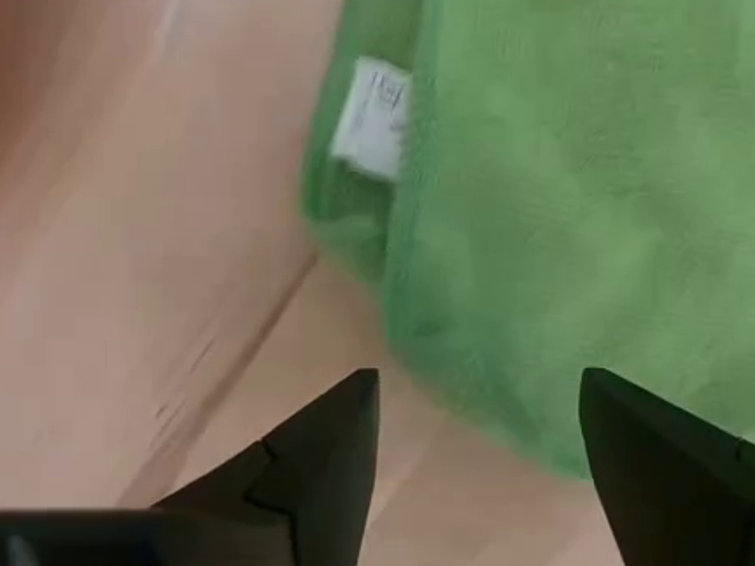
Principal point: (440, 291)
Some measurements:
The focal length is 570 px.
Estimate the camera-relative 3D coordinates of the small white tag. Units: m. Axes: x right, y forward, z up. -> (-0.013, 0.119, 0.038)
